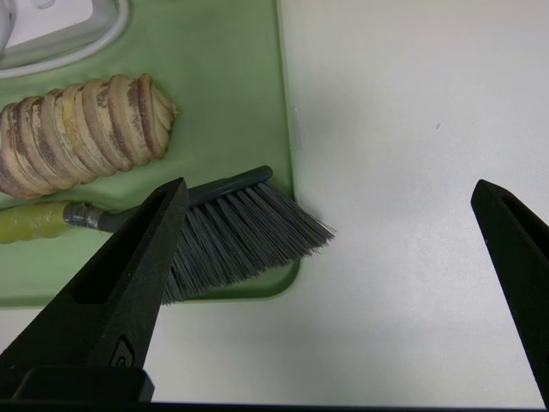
Depth reading at the surface at 38,236? In m, please. Round it. Tell me briefly.
=> It's about 0.30 metres away.
Depth reading at the surface at 494,352? In m, please. Round it. Tell me briefly.
=> It's about 0.27 metres away.
Depth reading at the surface at 153,130? In m, please. Round it. Tell me briefly.
=> It's about 0.26 metres away.
